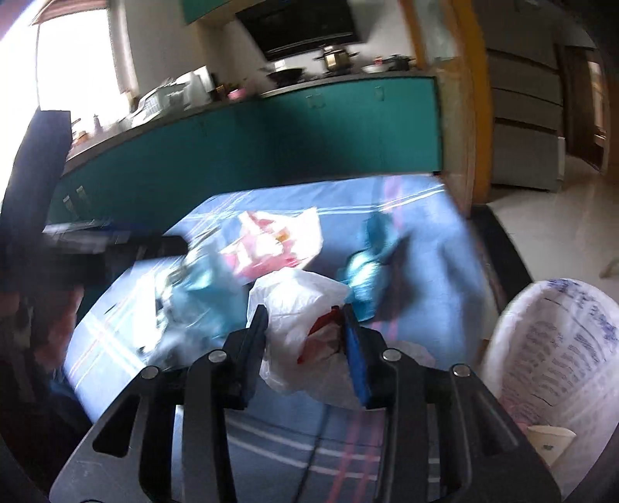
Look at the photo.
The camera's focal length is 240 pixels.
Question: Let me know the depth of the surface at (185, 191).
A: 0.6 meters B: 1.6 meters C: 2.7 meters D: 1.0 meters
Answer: D: 1.0 meters

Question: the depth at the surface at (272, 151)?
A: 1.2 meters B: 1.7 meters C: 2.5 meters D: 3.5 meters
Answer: B: 1.7 meters

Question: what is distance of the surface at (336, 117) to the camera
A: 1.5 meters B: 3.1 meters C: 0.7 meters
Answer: A: 1.5 meters

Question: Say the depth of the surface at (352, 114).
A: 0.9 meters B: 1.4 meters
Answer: B: 1.4 meters

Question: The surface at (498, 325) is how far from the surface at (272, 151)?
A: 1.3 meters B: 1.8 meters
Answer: B: 1.8 meters

